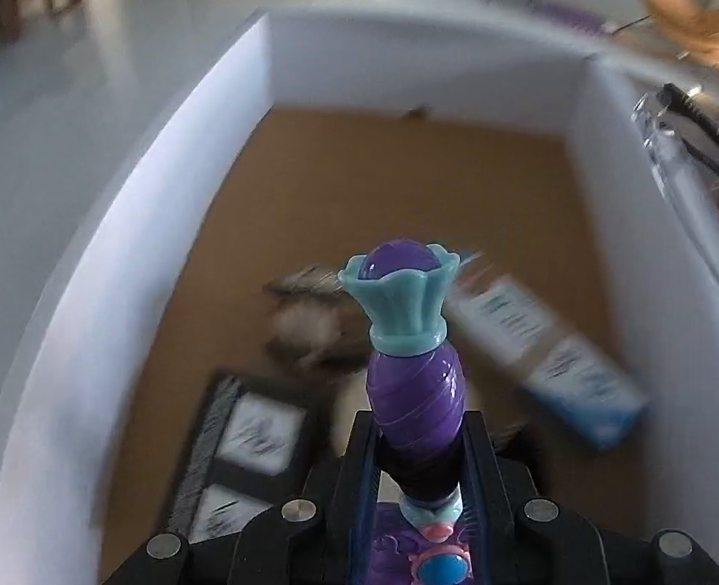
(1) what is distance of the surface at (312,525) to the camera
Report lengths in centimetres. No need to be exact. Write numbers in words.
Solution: seven centimetres
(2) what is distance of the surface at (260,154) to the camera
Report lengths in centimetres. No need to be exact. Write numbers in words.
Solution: thirty-two centimetres
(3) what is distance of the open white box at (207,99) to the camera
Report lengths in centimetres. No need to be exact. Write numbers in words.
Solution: twenty-four centimetres
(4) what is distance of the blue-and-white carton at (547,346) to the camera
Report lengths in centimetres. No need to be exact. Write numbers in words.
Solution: twenty-two centimetres
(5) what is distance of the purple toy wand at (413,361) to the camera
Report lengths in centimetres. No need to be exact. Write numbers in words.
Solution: nine centimetres
